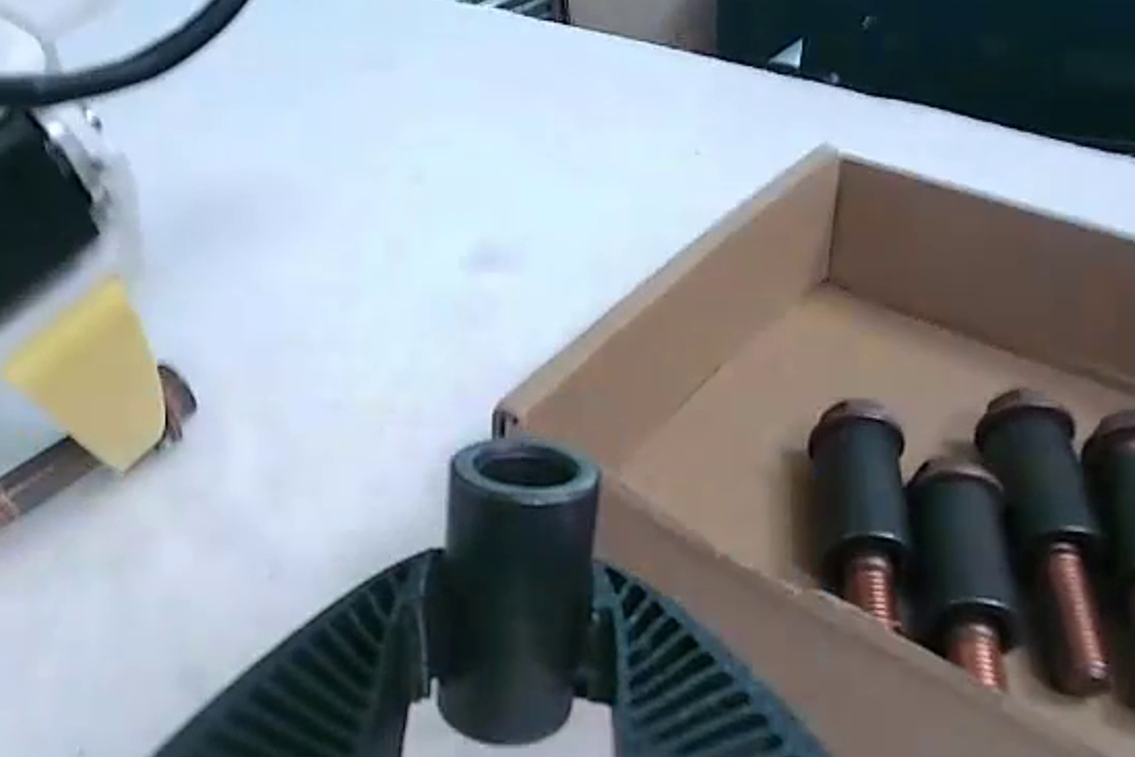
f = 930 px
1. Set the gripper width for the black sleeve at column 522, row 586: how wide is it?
~0.021m
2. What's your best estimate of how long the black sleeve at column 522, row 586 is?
~0.041m
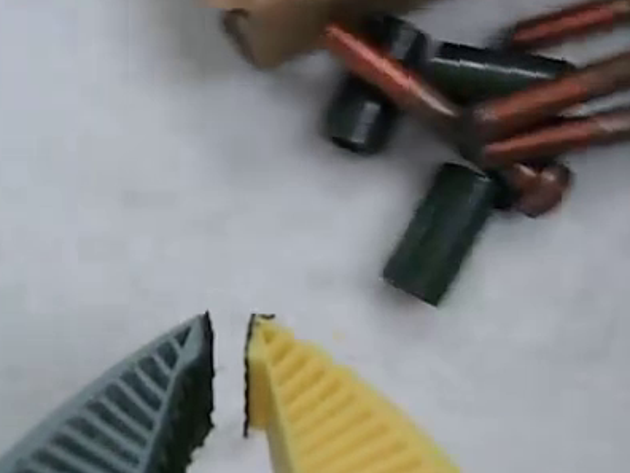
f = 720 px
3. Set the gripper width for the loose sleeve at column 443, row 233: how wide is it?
~0.019m
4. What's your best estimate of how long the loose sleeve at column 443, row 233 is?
~0.041m
